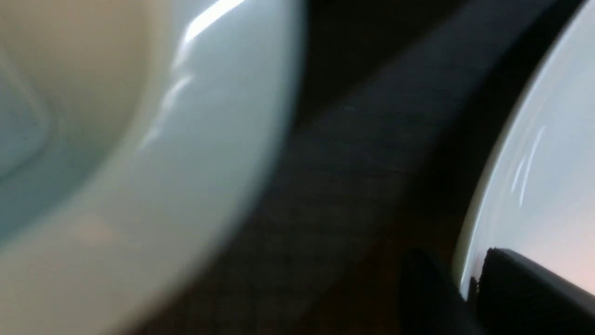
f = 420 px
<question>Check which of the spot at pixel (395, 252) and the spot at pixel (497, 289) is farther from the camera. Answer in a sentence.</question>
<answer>Comparing how far the spot at pixel (395, 252) and the spot at pixel (497, 289) are from the camera, the farther is the spot at pixel (395, 252).</answer>
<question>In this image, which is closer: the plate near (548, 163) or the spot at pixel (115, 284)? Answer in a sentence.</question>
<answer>Looking at the plate near (548, 163) and the spot at pixel (115, 284), the camera sits closer to the spot at pixel (115, 284).</answer>
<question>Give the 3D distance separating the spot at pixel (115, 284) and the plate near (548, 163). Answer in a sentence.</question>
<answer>Measured point to point, the spot at pixel (115, 284) and the plate near (548, 163) are 0.139 m apart.</answer>
